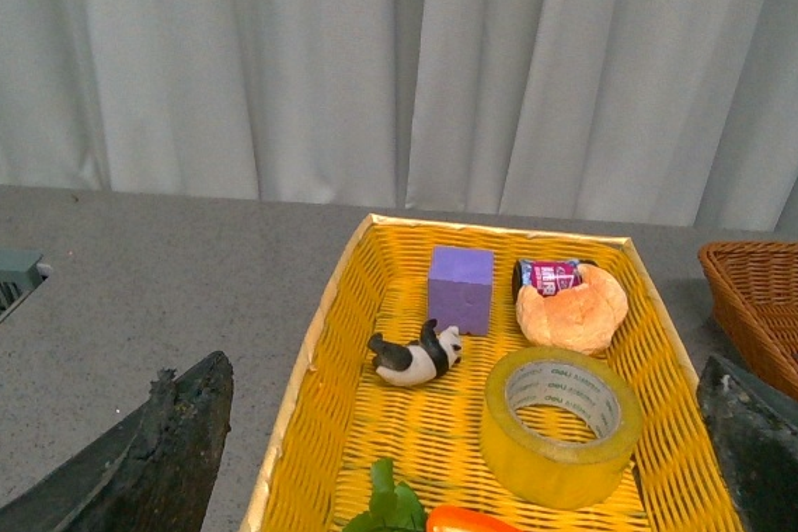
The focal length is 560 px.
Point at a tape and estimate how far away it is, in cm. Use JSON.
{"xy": [560, 475], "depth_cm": 35.4}
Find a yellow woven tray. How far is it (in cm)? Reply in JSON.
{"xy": [672, 531], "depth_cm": 35.2}
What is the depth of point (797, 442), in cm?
7.7
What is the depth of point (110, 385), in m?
0.458
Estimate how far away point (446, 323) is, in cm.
50.9
